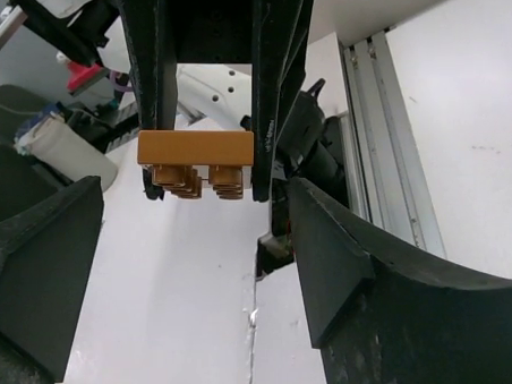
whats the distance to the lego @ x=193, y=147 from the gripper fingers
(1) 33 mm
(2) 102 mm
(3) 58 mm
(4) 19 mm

1

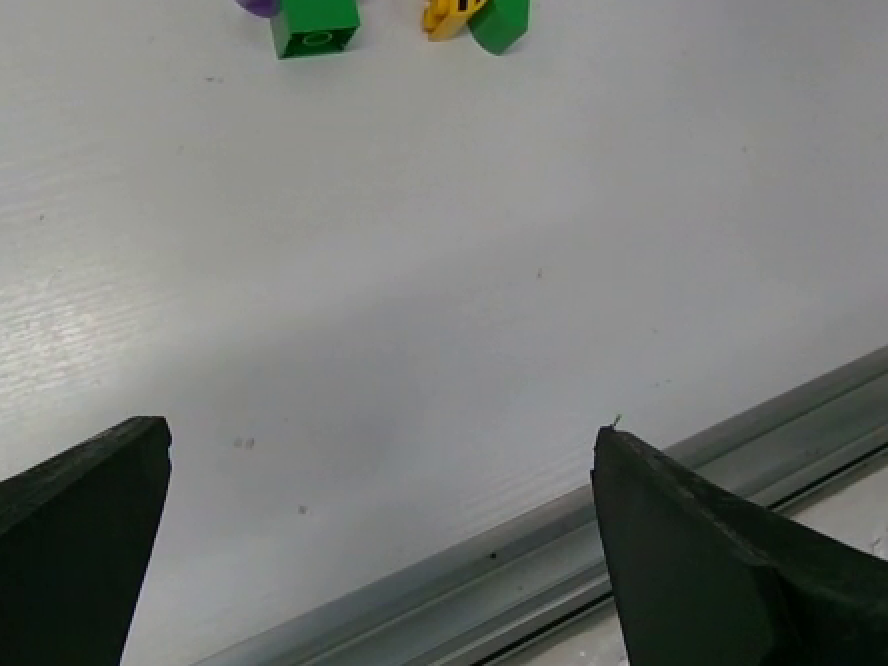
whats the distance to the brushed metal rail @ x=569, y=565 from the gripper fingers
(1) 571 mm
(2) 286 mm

2

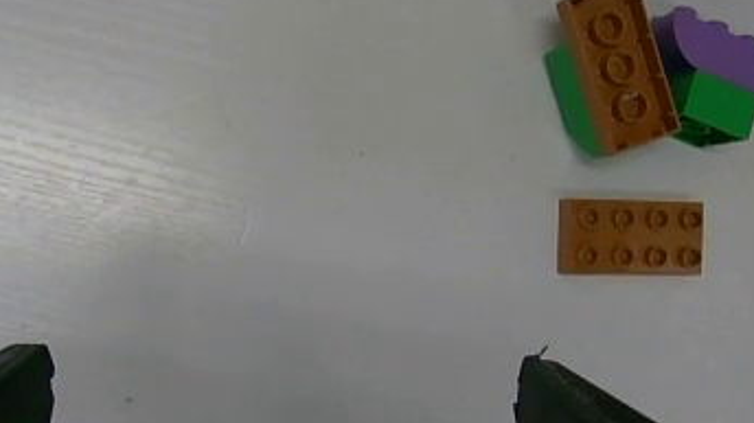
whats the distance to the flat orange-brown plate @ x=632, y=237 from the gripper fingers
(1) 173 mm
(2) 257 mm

2

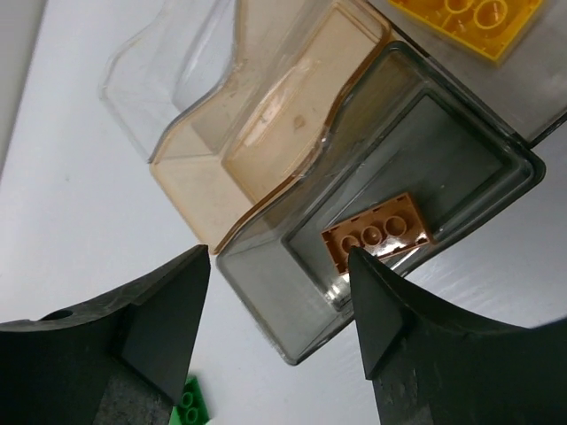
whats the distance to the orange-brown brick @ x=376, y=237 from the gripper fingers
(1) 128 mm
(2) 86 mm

2

